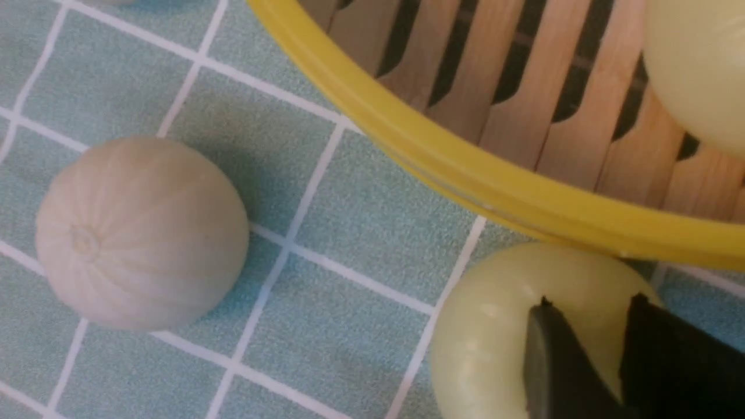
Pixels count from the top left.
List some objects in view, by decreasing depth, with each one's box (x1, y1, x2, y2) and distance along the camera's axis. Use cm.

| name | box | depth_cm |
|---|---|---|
| pale yellow round object | [36, 137, 249, 331] | 12.2 |
| yellow bamboo steamer basket | [247, 0, 745, 270] | 11.9 |
| pale yellow round object | [431, 243, 659, 419] | 11.8 |
| pale yellow round object | [643, 0, 745, 157] | 9.6 |

